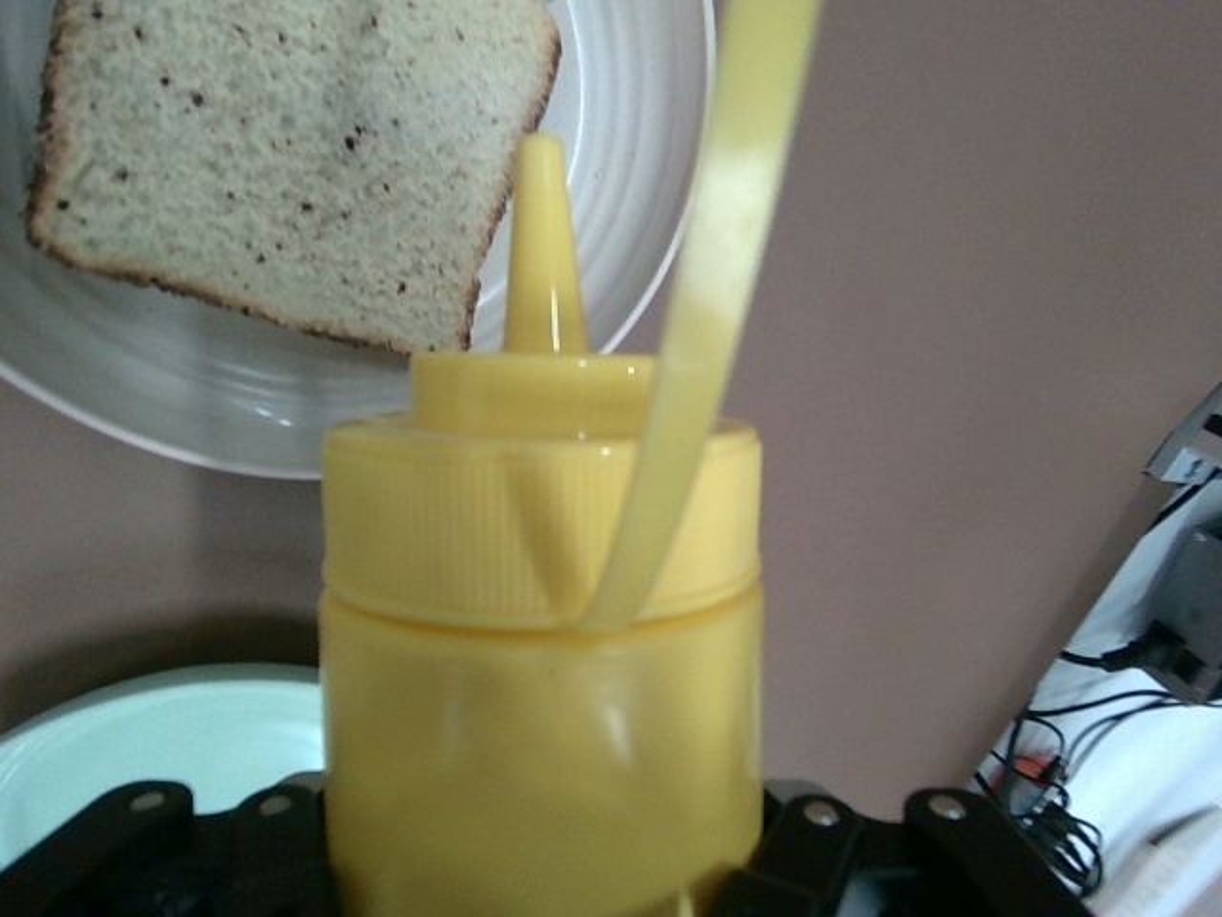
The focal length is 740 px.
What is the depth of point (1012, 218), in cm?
29.4
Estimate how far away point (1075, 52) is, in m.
0.265
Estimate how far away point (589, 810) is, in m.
0.079
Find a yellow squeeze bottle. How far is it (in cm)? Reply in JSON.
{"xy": [531, 765], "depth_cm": 7.7}
